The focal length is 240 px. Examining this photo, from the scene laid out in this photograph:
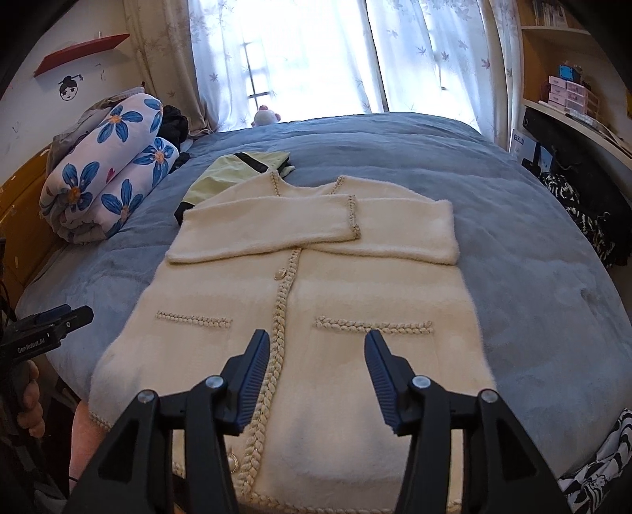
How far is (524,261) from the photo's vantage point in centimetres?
31.4

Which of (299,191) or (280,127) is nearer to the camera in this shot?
(299,191)

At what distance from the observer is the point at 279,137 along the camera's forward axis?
0.928m

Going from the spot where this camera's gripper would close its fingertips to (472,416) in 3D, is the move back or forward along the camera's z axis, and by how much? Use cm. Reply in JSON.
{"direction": "back", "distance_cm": 7.0}

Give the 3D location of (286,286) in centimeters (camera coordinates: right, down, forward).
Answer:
(-4.1, 2.0, 32.9)

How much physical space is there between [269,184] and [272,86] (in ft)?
3.530

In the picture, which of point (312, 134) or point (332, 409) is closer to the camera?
point (332, 409)

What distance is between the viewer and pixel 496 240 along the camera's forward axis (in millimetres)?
362

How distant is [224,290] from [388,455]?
1.000 feet

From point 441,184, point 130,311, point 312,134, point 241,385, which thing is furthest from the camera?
point 312,134

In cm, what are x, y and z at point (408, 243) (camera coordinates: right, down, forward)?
(14.9, -4.7, 37.2)

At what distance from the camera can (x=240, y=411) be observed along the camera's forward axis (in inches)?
2.67

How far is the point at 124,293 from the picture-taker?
1.279 feet

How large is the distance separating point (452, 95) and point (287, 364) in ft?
4.948

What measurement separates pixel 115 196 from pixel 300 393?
89.9 cm

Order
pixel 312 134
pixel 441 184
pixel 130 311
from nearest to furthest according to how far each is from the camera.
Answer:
pixel 130 311 → pixel 441 184 → pixel 312 134

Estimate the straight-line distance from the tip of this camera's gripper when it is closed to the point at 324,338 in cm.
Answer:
14.6

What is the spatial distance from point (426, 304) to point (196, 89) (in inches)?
63.69

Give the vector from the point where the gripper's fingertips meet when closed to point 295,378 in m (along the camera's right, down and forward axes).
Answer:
(-0.024, 0.075, 0.109)

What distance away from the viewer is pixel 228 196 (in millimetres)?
538

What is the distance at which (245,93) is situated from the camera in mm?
1142

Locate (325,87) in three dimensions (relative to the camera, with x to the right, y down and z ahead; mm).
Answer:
(49, -1028, 1053)

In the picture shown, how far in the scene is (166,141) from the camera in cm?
85.8

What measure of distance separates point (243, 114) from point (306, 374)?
1.552 metres

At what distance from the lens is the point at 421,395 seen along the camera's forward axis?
6.8cm

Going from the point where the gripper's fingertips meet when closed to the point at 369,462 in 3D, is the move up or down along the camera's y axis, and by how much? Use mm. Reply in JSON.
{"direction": "down", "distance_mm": 128}

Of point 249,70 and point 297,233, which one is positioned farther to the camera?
point 249,70
